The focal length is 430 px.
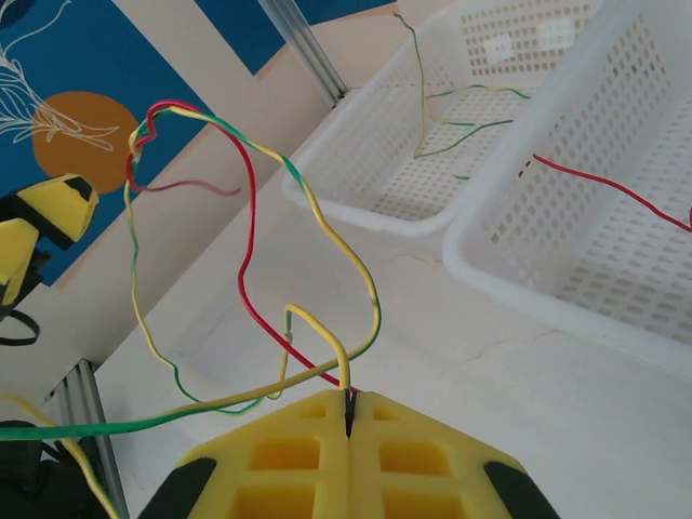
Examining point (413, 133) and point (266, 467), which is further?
point (413, 133)

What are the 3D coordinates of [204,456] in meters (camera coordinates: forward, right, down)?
(0.064, -0.021, 0.030)

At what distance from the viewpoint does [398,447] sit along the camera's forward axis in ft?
0.235

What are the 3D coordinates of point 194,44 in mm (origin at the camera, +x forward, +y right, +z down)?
(735, -261, -374)

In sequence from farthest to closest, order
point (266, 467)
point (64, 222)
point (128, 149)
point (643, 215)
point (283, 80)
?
point (283, 80)
point (128, 149)
point (64, 222)
point (643, 215)
point (266, 467)

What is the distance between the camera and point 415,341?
0.396 meters

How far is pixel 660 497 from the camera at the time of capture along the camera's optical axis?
240 millimetres

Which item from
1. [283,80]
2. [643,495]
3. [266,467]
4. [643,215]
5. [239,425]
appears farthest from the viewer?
[283,80]

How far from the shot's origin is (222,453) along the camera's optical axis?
0.065 m

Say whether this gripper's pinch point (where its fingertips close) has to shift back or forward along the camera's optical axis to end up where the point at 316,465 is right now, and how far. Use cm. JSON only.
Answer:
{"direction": "back", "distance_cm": 2.3}

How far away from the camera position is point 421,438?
7.1 centimetres

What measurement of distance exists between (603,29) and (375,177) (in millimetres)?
285

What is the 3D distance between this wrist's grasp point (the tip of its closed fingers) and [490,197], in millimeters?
256

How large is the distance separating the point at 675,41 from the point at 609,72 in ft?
0.275

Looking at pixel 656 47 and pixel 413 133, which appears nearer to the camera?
pixel 656 47

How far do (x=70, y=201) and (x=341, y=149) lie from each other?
0.990 ft

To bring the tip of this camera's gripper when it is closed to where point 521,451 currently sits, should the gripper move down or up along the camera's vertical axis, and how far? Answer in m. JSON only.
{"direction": "down", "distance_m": 0.099}

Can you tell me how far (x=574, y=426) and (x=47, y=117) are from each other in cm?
77.7

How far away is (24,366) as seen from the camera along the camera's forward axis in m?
0.708

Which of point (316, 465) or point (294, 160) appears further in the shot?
point (294, 160)

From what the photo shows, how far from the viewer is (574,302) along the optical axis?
0.328 metres

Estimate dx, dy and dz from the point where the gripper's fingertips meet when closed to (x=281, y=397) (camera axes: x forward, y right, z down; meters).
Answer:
(0.350, -0.066, 0.111)

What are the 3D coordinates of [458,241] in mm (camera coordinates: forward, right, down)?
(300, 81, -13)

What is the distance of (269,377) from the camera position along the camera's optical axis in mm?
473

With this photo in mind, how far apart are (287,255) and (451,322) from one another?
11.41 inches

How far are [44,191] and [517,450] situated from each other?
414mm

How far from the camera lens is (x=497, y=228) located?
31.9 centimetres
